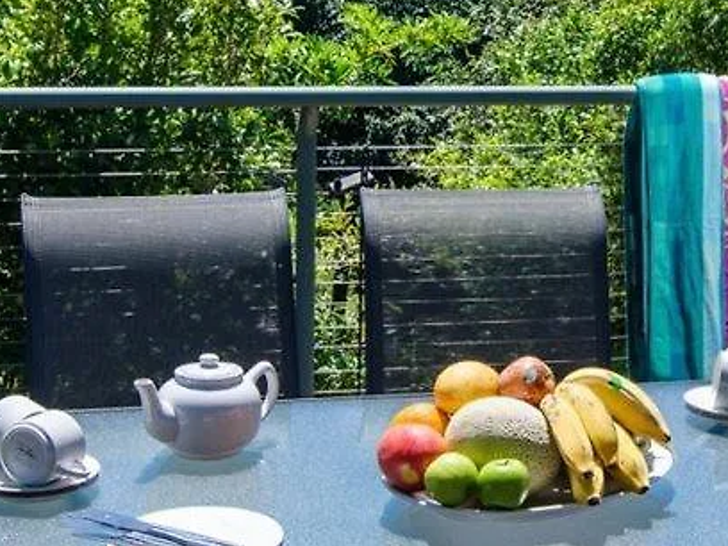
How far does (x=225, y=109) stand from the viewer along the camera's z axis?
188 inches

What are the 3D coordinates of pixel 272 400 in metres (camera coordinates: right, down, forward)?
(-0.16, 0.22, 2.52)

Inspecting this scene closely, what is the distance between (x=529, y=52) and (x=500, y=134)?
3571 mm

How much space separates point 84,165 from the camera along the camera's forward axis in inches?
182

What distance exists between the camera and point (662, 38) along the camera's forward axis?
8792mm

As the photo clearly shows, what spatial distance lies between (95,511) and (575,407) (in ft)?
2.36

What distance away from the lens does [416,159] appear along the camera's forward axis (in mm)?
9669

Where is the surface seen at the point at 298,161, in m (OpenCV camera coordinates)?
(-0.17, -0.30, 3.91)

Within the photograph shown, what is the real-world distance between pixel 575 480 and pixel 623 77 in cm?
753

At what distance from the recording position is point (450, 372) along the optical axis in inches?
91.0

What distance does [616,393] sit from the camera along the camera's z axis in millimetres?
2241

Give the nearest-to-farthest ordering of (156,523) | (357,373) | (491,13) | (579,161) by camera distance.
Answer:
(156,523)
(357,373)
(579,161)
(491,13)

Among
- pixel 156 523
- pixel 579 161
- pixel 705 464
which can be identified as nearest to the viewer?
pixel 156 523

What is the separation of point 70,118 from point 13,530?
2.64 m

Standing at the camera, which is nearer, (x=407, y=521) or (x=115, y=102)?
(x=407, y=521)

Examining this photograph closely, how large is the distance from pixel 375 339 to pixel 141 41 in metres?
2.20

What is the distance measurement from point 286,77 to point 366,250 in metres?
2.42

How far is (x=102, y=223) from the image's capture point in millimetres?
2963

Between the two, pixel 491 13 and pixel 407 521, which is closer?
pixel 407 521

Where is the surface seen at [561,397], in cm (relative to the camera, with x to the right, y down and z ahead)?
(29, 18, 216)

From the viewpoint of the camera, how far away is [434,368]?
3.13 m

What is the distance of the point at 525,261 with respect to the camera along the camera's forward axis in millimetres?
3143

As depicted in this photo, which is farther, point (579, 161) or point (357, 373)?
point (579, 161)
